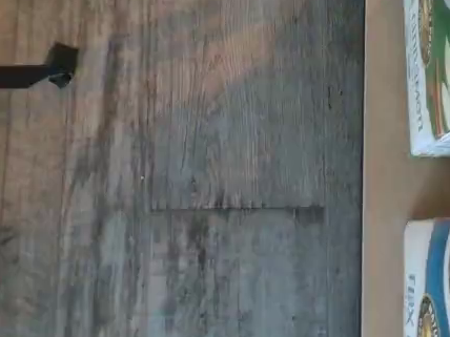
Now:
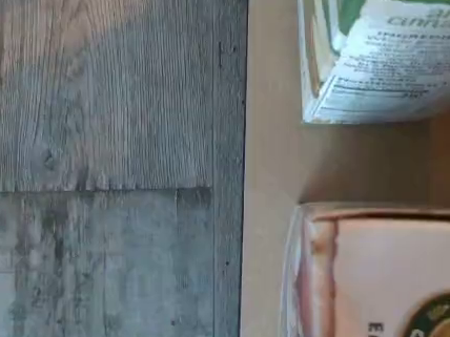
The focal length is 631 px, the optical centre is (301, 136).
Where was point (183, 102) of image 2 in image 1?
[299, 136]
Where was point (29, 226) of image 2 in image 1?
[178, 237]
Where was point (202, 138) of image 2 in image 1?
[315, 166]
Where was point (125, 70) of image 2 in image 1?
[253, 111]
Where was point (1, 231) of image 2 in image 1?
[155, 241]
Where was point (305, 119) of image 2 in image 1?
[413, 152]
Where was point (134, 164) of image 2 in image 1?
[260, 187]
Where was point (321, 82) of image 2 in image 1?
[448, 130]
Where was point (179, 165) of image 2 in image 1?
[297, 188]
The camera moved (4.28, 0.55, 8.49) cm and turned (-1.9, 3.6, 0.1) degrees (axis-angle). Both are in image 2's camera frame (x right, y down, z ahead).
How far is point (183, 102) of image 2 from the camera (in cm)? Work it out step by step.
Match in image 1: (299, 136)
Lens distortion: small
With the camera's turn undone = (299, 136) rotated by (1.9, -3.6, -0.1) degrees = (259, 115)
Shift in x = 259 − 183 = 76 px
Pixels from centre = 259 − 301 = -42 px
Depth = (focal length × move right − pixels from centre × move ahead) ÷ shift = (631 × 4.28 − (-42) × 8.49) ÷ 76 = (2700.68 − (-356.58)) ÷ 76 = 3057.26 ÷ 76 = 40.2 cm
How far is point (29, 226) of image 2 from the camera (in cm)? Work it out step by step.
Match in image 1: (178, 237)
Lens distortion: small
With the camera's turn undone = (178, 237) rotated by (1.9, -3.6, -0.1) degrees = (137, 217)
Shift in x = 137 − 29 = 108 px
Pixels from centre = 137 − 301 = -164 px
Depth = (focal length × move right − pixels from centre × move ahead) ÷ shift = (631 × 4.28 − (-164) × 8.49) ÷ 108 = (2700.68 − (-1392.36)) ÷ 108 = 4093.04 ÷ 108 = 37.9 cm
